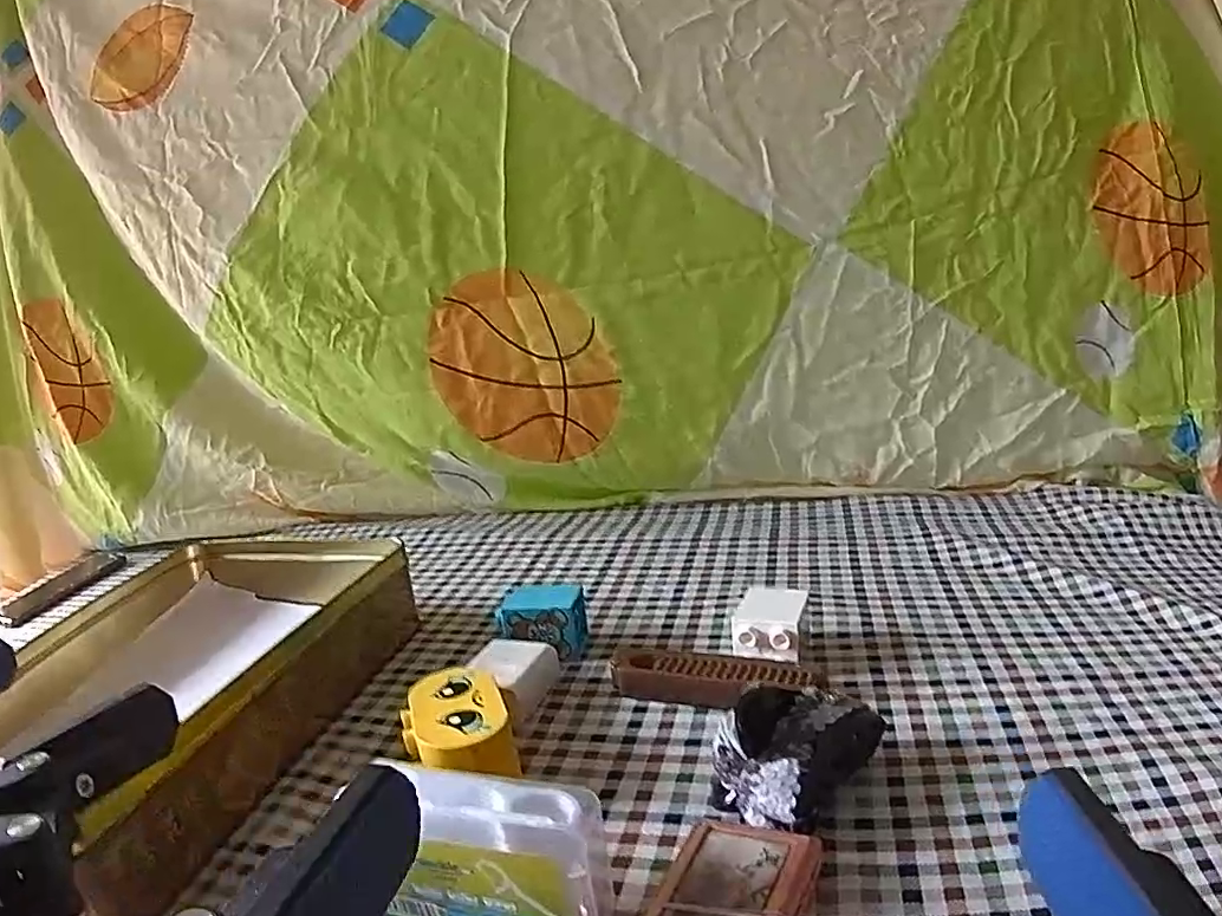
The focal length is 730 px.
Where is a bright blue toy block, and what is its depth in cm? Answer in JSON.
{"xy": [547, 615], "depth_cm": 35.7}
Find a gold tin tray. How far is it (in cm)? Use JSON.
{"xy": [161, 823], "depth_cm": 19.3}
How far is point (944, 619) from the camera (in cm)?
38.8
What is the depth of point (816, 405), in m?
0.559
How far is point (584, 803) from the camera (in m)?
0.188
